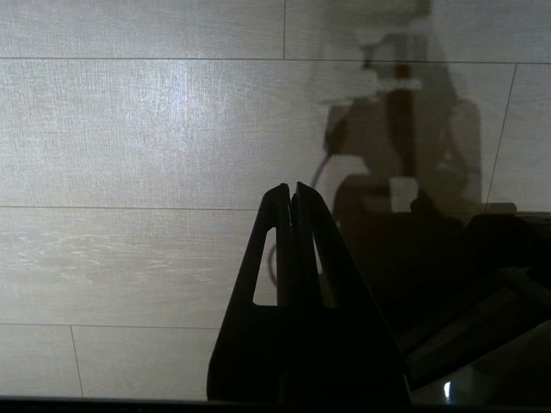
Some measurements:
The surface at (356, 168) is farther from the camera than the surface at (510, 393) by 18.6 cm.
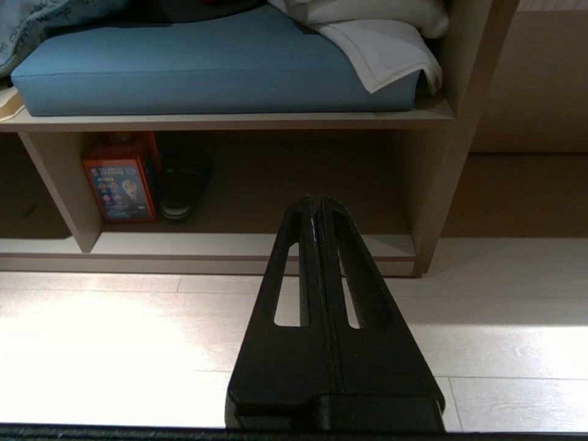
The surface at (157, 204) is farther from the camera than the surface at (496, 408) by 24.9 cm.
